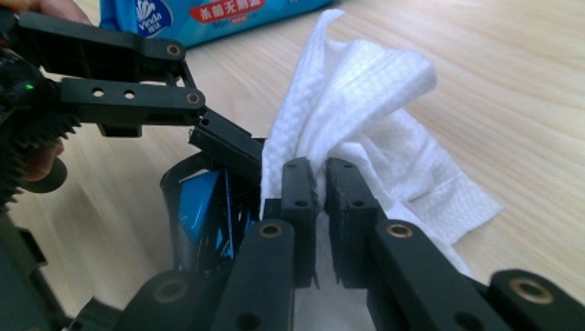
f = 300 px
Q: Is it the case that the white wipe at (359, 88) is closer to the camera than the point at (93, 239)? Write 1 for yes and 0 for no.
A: 1
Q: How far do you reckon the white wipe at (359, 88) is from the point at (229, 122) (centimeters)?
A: 5.6
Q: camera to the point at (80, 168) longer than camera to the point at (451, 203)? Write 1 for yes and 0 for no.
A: 1
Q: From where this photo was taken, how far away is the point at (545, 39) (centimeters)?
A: 19.4
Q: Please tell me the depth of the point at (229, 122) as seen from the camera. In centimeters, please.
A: 12.5
